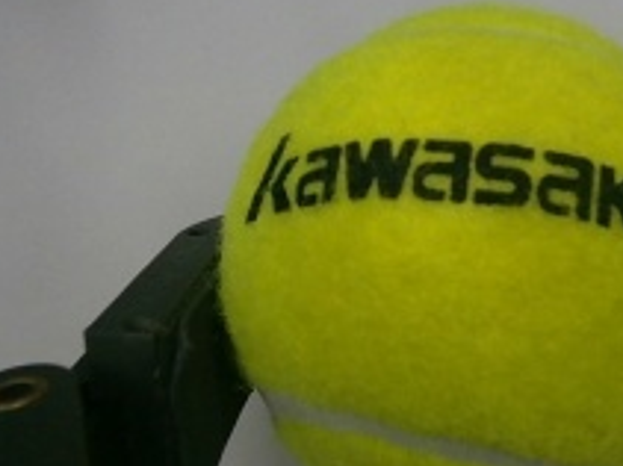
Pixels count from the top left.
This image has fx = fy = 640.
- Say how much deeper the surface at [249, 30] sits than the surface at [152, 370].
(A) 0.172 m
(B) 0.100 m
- B
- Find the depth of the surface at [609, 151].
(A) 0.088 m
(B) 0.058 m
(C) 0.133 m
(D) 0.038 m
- B
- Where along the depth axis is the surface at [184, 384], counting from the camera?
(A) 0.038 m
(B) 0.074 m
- B
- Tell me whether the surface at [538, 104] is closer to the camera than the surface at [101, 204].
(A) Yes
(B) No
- A
